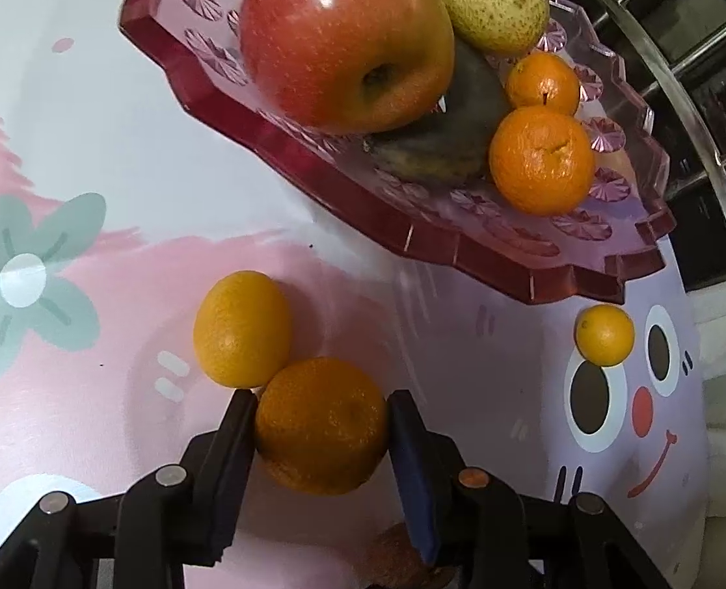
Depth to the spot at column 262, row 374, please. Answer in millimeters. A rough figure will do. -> about 114 mm
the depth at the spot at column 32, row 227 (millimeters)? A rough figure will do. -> about 111 mm
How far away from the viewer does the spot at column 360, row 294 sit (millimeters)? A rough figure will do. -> about 153 mm
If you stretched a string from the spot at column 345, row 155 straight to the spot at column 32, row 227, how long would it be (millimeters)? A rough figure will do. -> about 121 mm
